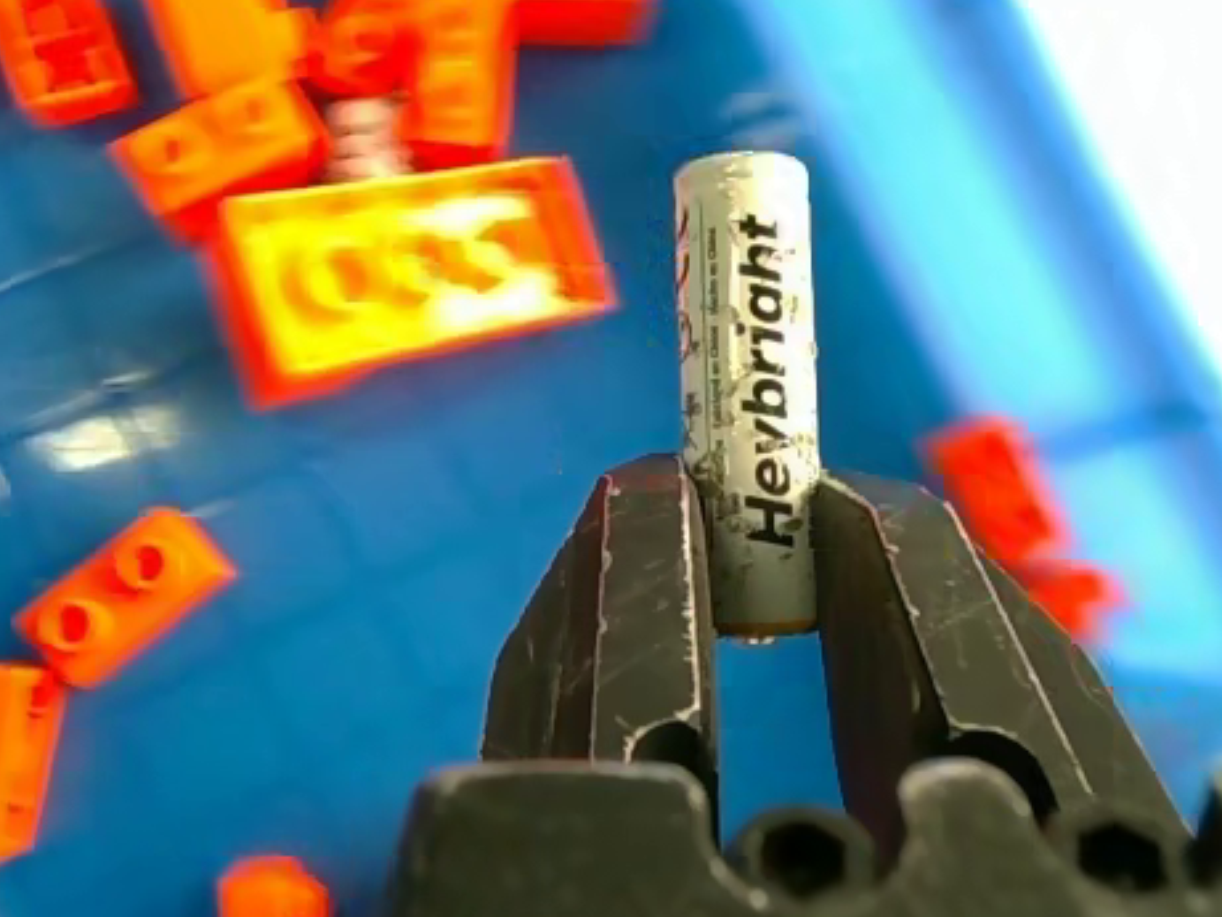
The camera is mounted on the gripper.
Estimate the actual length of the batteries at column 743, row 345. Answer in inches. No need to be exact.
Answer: Approximately 2 in.
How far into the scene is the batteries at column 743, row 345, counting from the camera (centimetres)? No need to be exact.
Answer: I'd estimate 11 cm.
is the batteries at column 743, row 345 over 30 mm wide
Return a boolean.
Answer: false
